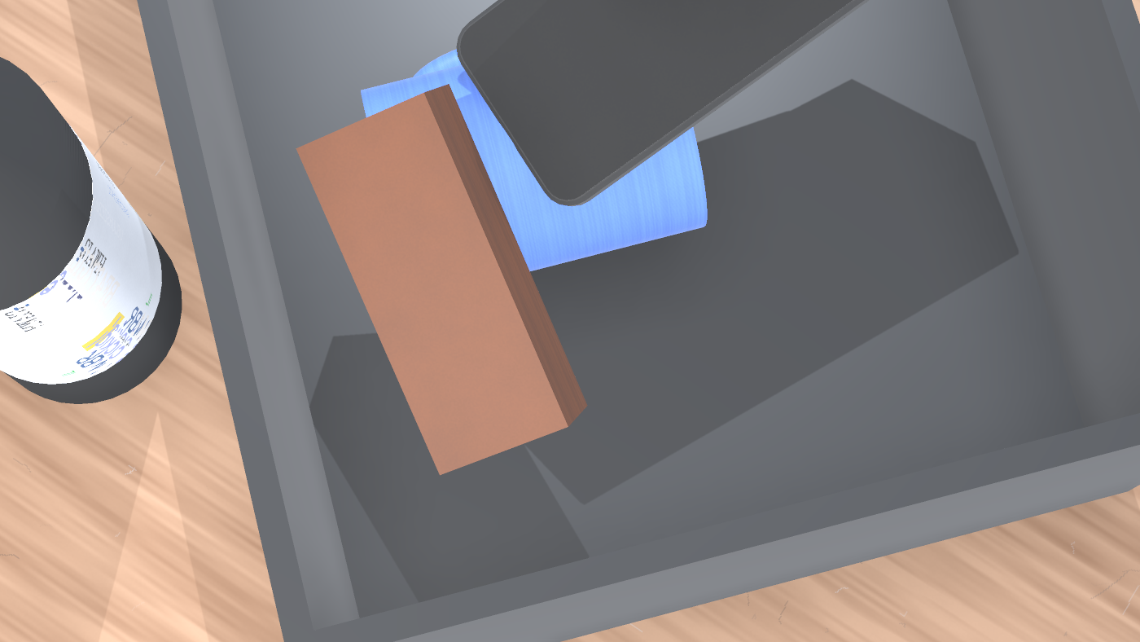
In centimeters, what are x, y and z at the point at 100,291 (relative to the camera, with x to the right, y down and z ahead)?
(-15.6, -1.0, 69.6)

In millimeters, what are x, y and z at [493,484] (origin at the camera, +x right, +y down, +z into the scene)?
(-29, 61, 788)

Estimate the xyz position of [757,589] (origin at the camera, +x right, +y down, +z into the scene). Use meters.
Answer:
(0.070, 0.100, 0.780)

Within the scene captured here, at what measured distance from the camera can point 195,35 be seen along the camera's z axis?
72.1 centimetres

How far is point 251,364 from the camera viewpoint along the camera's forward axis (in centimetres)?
62.8

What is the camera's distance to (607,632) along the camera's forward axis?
77.8 cm

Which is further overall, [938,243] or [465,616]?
[938,243]

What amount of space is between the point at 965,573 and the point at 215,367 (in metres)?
0.294

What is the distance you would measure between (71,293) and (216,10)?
194 millimetres

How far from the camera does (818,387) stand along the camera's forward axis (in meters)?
0.795

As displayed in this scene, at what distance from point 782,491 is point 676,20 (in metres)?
0.188

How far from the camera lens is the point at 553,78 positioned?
72.3 centimetres

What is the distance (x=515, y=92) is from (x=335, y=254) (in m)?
0.121

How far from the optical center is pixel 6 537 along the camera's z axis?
788 millimetres

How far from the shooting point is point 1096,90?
0.678 meters

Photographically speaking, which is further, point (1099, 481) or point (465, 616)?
point (1099, 481)

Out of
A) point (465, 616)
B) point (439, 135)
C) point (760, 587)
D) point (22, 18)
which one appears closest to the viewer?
point (465, 616)

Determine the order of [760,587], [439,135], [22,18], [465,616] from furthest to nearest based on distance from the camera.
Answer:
[22,18]
[760,587]
[439,135]
[465,616]

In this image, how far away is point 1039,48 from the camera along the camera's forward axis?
0.727 m

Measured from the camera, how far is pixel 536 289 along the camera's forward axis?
0.720 m

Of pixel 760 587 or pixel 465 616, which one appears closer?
pixel 465 616

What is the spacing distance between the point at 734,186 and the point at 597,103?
111 mm

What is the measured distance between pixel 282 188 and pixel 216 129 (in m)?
0.109
